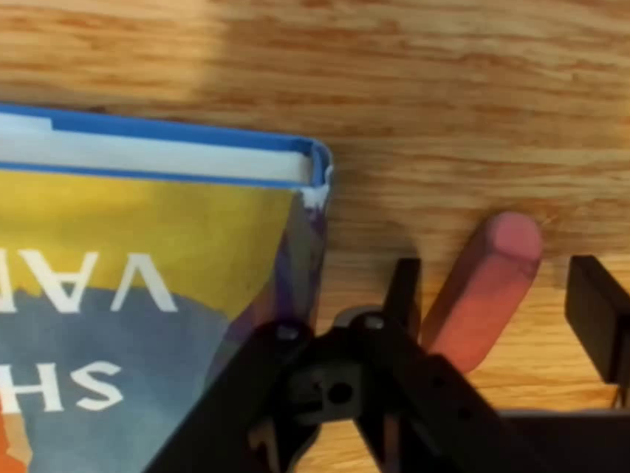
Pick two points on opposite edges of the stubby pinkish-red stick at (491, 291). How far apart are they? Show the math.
Real size ~ 2.2 cm
Endpoints: (453, 268), (517, 308)
Size in the image = sqrt((517 - 453)**2 + (308 - 268)**2) = 75 px
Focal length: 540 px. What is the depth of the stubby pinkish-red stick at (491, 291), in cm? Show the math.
Depth = focal length * real size / size in the image = 540 * 2.2 / 75 = 15.8 cm
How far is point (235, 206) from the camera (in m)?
0.111
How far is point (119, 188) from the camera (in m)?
0.104
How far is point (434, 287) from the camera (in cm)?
17.0
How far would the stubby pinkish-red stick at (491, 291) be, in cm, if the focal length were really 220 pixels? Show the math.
Depth = focal length * real size / size in the image = 220 * 2.2 / 75 = 6.5 cm
